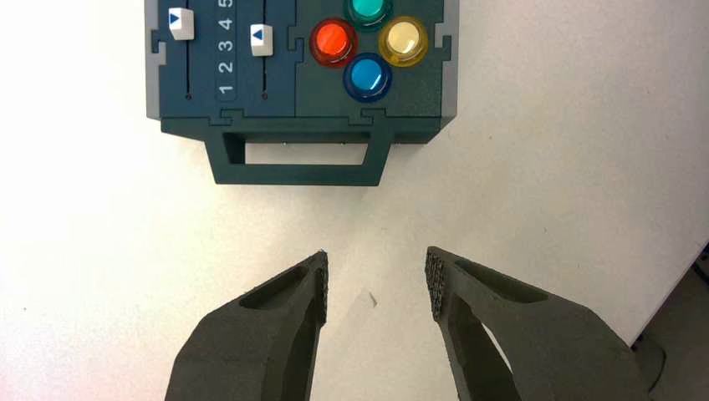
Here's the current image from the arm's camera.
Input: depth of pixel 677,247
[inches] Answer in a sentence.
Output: Pixel 677,247 appears at a camera distance of 12.3 inches.
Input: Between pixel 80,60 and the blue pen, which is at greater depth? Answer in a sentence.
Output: There isn't a blue pen in this view.
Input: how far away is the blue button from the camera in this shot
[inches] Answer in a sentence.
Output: The range from the camera to the blue button is 9.2 inches.
